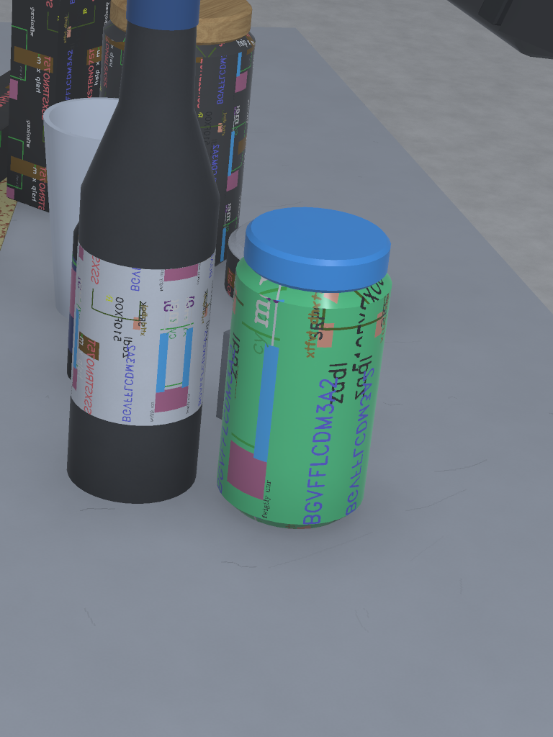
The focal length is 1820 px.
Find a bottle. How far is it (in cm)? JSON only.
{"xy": [145, 273], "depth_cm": 76.6}
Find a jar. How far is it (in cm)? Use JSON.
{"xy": [304, 366], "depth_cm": 76.7}
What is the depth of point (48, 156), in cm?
94.7
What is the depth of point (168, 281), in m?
0.770
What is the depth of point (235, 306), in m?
0.782
